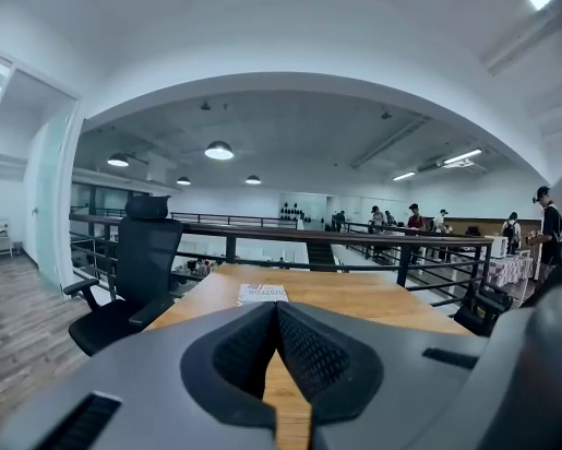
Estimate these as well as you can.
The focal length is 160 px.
What depth does the camera see the spot at pixel (122, 238) at?
Answer:
approximately 87.6 cm
What depth would a depth sensor at the camera report for the spot at pixel (178, 89)?
Answer:
approximately 113.5 cm
Which is the more distant of the spot at pixel (324, 280) and the spot at pixel (154, 99)?
Answer:
the spot at pixel (154, 99)
Distance of the spot at pixel (391, 98) from the lens?
Answer:
approximately 118.4 cm
Given 72 cm, is the spot at pixel (322, 80) nearer the camera than that?
Answer:
no
What's the range from the camera to the spot at pixel (166, 319)?
Answer:
approximately 40.1 cm
